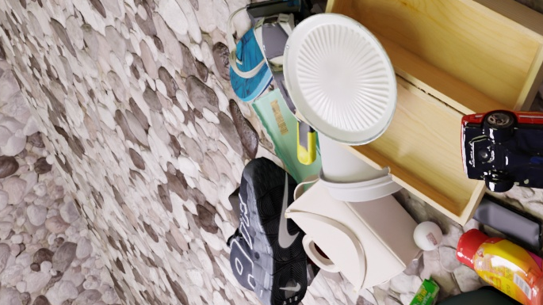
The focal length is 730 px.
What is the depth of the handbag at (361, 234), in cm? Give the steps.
Edges: (287, 217), (412, 218)
Real span ≈ 18.9 cm
Span in pixels = √((412 - 287)² + (218 - 217)²) = 125 px
Depth = focal length · real span / span in pixels = 730 · 18.9 / 125 = 110.4 cm
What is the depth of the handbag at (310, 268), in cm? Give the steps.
Edges: (228, 197), (312, 280)
Real span ≈ 21.4 cm
Span in pixels = √((312 - 228)² + (280 - 197)²) = 118 px
Depth = focal length · real span / span in pixels = 730 · 21.4 / 118 = 132.4 cm
